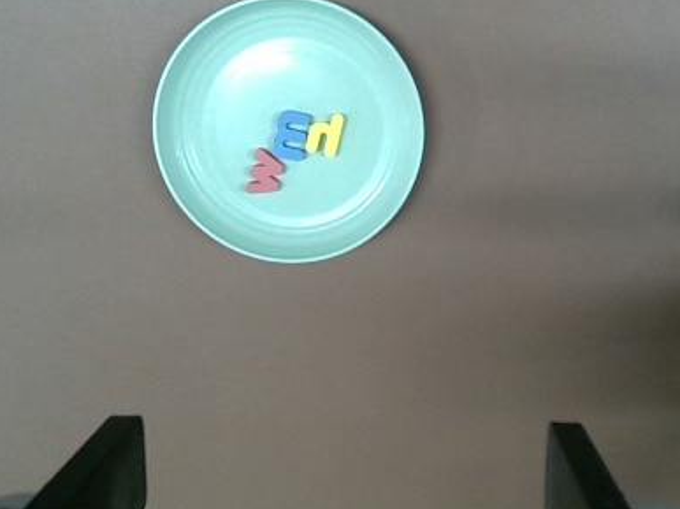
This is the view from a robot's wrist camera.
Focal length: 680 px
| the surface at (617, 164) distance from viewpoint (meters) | 0.518 |
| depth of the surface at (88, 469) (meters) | 0.132 |
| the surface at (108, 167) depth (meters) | 0.543 |
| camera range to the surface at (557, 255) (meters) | 0.545 |
